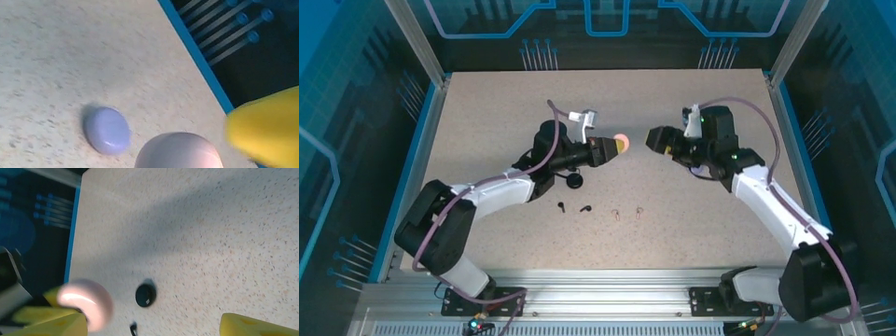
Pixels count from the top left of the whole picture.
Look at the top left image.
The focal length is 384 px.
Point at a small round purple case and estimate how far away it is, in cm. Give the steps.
Pixel: (106, 130)
Endpoints: (106, 106), (106, 154)
Size in the image = 154 - 106 = 48 px
Real size ≈ 4.7 cm
Depth = focal length · real size / size in the image = 384 · 4.7 / 48 = 37.6 cm
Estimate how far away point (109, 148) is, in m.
0.362
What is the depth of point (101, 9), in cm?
49.7
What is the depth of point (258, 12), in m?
0.649
